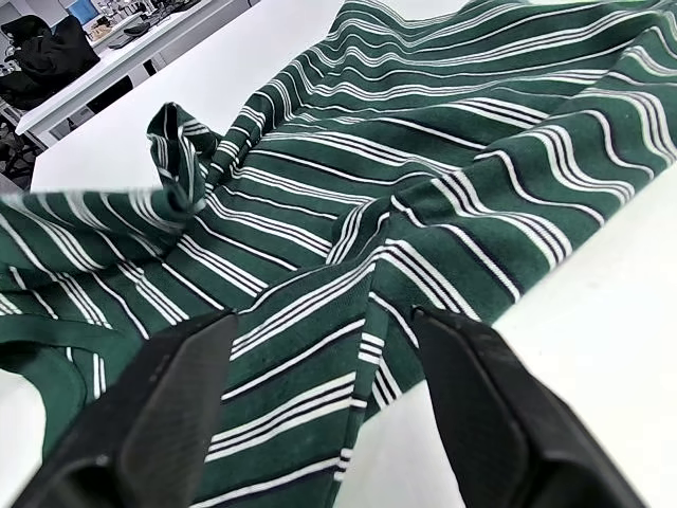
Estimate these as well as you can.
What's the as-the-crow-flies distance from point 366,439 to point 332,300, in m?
0.054
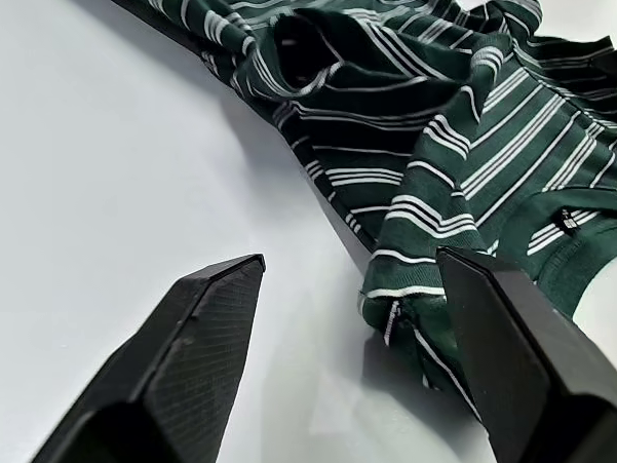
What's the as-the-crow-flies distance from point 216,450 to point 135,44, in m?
0.210
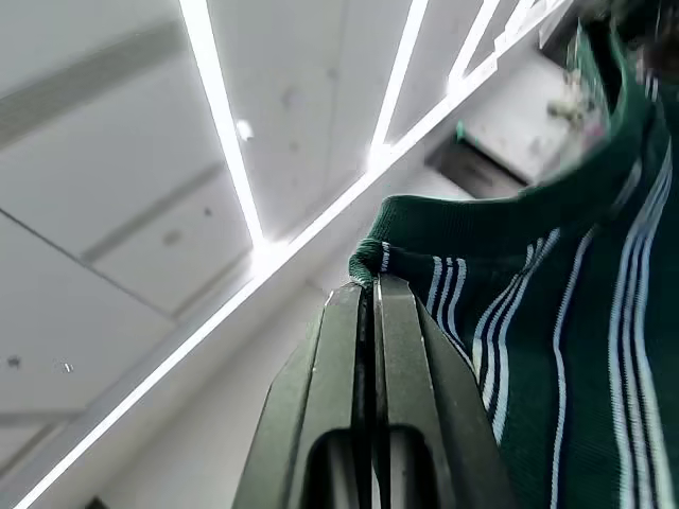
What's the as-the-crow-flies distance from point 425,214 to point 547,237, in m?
0.057
